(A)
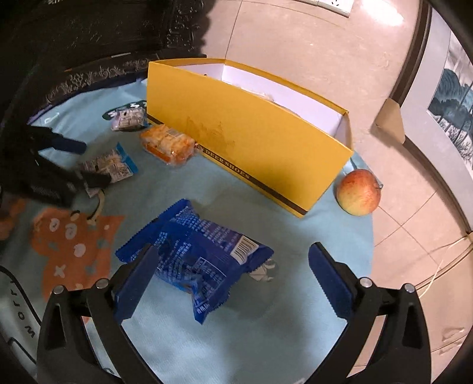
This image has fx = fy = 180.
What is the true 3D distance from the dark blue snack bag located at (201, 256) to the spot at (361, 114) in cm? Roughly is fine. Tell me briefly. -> 49 centimeters or so.
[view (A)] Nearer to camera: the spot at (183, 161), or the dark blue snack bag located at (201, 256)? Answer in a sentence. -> The nearer one is the dark blue snack bag located at (201, 256).
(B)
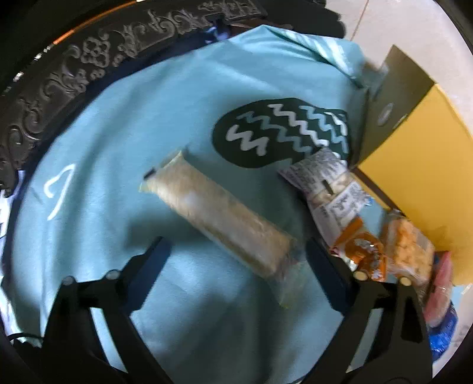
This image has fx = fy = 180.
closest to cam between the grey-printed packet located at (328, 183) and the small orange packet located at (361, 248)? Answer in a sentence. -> The nearer one is the small orange packet.
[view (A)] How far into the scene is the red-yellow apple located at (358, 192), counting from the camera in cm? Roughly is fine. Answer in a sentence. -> That's 23 centimeters.
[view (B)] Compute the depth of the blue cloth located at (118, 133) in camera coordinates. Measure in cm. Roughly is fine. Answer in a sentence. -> I'd say 13 centimeters.
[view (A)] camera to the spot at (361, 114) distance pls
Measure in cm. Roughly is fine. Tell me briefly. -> Looks like 35 centimeters.
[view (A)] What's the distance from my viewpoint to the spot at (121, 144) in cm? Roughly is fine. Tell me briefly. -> Around 25 centimeters.
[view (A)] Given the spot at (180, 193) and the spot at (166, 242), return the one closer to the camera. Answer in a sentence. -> It looks like the spot at (166, 242) is nearer.
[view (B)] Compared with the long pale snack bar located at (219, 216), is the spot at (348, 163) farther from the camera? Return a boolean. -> True
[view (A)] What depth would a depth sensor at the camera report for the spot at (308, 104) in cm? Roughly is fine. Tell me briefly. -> Roughly 33 centimeters.
